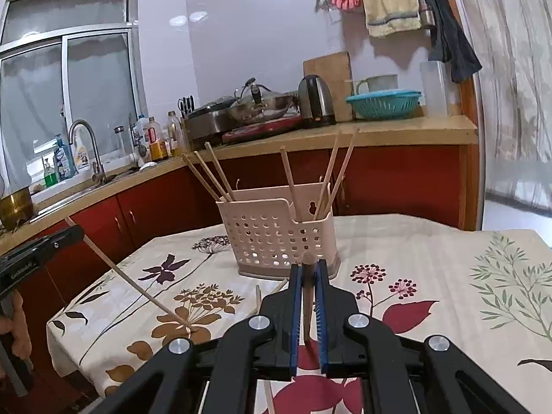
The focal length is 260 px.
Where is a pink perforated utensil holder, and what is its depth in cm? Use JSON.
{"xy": [265, 235], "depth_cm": 39.8}
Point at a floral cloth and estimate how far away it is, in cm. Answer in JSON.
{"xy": [498, 292], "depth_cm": 27.6}
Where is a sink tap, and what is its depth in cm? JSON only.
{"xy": [99, 172], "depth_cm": 103.0}
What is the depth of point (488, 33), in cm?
83.7
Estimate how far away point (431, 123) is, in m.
0.648
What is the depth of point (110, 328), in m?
0.324
